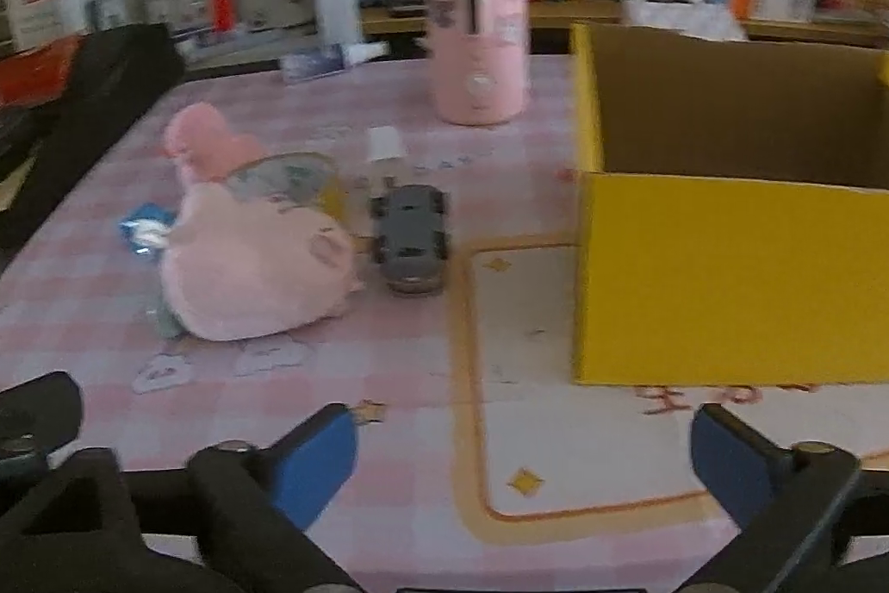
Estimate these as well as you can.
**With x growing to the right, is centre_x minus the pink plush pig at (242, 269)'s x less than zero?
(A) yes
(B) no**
(B) no

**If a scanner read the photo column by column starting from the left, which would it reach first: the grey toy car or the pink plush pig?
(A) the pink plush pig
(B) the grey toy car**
(A) the pink plush pig

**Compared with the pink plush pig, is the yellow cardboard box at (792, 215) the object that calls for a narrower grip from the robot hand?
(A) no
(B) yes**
(A) no

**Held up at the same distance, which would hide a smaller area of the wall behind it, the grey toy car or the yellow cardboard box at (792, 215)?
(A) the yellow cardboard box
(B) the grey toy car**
(B) the grey toy car

